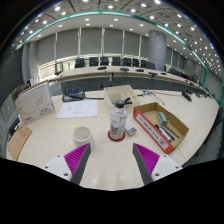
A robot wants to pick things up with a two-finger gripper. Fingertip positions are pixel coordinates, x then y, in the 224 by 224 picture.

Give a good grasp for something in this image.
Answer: [[109, 107], [128, 109]]

